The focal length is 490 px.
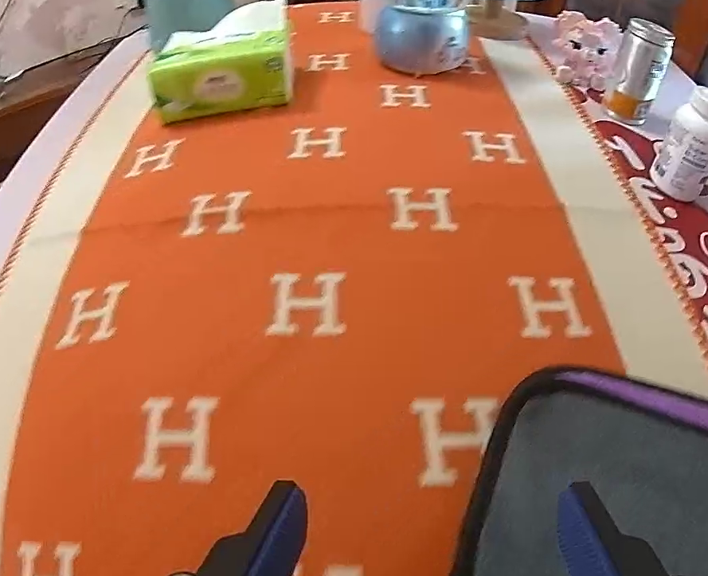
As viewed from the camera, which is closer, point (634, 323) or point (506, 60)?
point (634, 323)

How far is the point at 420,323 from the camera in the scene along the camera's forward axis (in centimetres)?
28.3

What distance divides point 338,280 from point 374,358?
6.2 centimetres

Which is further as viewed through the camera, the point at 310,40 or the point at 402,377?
the point at 310,40

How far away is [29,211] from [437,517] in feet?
1.426

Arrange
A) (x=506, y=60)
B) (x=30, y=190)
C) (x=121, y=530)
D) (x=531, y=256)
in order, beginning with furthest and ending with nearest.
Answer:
(x=506, y=60) → (x=30, y=190) → (x=531, y=256) → (x=121, y=530)

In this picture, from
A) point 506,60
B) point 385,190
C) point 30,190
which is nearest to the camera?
point 385,190

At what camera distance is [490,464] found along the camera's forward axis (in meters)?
0.212

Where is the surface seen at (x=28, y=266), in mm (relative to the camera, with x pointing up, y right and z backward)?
(29, -270, -341)

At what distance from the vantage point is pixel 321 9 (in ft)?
2.178

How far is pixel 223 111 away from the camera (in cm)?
44.8

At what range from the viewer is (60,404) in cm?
25.9

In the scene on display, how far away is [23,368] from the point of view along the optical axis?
0.911ft

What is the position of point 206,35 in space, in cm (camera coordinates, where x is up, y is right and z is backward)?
(26.0, -15.6, -43.9)

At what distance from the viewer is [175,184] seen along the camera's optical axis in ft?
1.263

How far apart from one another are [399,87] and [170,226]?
10.59 inches

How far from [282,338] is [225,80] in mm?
280

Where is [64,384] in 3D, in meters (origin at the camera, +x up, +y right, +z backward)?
(-0.052, -0.185, -0.268)

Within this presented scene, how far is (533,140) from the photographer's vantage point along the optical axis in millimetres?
411

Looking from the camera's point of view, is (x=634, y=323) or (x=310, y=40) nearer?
(x=634, y=323)

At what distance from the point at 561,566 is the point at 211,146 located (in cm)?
41.1

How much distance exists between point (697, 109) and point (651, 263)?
0.480ft

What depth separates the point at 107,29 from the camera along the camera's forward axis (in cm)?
177.0
